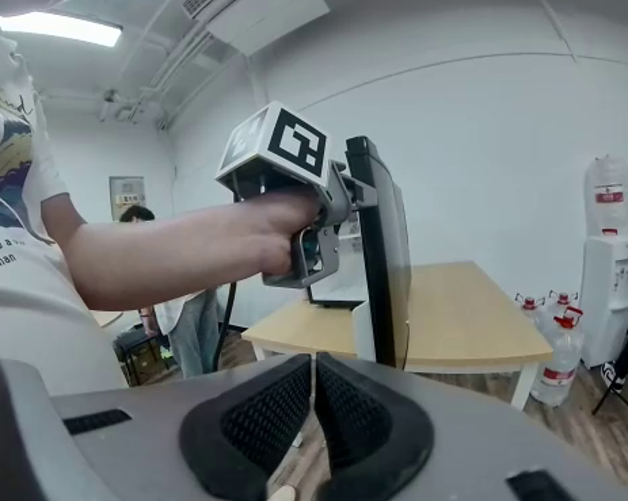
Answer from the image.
depth to pixel (258, 145): 0.14 meters
depth to pixel (433, 264): 1.28 meters
depth to pixel (433, 215): 1.25 meters
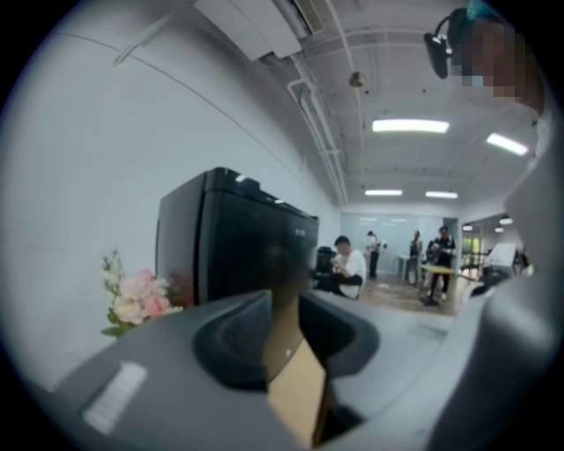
depth to pixel (389, 262): 4.31 meters
depth to pixel (277, 107): 1.61 meters
depth to pixel (332, 178): 3.30 meters
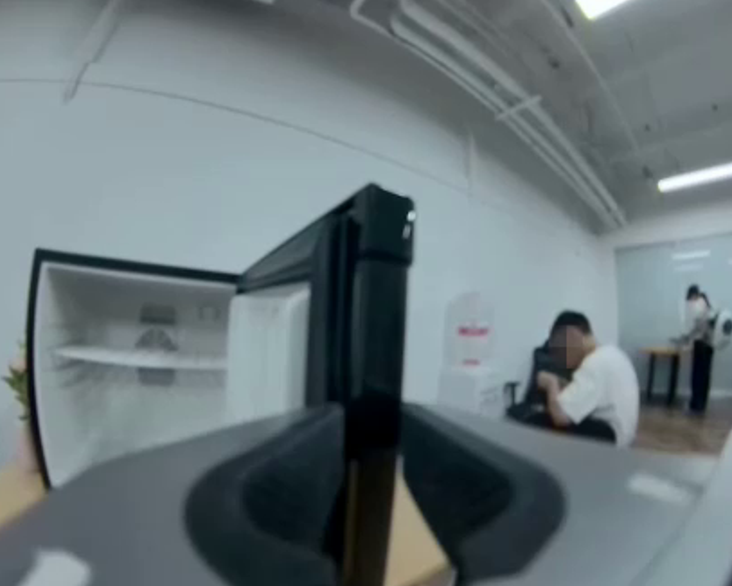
depth to pixel (349, 191): 1.48 meters
depth to pixel (160, 180): 0.98 meters
depth to pixel (563, 142): 1.98 meters
